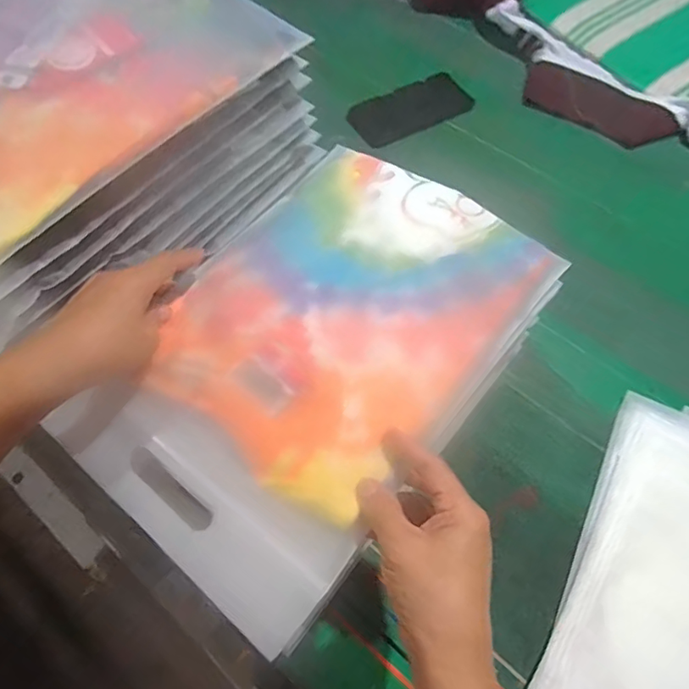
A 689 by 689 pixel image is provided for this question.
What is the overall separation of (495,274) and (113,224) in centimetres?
29.1

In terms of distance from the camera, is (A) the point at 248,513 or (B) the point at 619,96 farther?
(B) the point at 619,96

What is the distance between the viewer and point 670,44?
0.790 meters

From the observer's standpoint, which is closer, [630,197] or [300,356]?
[300,356]

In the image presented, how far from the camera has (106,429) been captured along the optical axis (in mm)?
351

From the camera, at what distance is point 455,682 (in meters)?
0.242

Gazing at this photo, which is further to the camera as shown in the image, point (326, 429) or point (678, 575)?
point (678, 575)

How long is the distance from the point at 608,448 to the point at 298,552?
1.089ft

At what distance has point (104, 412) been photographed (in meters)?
0.354

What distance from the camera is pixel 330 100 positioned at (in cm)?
71.3

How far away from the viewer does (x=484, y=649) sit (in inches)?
9.94

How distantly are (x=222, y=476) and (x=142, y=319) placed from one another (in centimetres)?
12.0

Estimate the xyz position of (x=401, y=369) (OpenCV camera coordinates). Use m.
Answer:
(0.040, 0.020, 0.368)

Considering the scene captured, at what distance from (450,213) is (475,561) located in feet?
0.919

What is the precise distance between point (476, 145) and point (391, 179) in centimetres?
32.2

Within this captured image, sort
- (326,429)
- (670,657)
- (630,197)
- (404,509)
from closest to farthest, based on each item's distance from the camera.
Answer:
(404,509)
(326,429)
(670,657)
(630,197)

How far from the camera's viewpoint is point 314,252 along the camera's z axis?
0.417 m

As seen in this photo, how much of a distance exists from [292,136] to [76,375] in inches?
11.67

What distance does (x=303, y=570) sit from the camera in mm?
302

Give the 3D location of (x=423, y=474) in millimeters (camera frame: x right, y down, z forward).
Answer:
(48, 81, 310)

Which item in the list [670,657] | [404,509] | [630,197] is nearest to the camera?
[404,509]

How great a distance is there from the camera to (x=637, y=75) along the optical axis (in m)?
0.769

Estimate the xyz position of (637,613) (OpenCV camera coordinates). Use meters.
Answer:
(0.239, 0.221, 0.412)
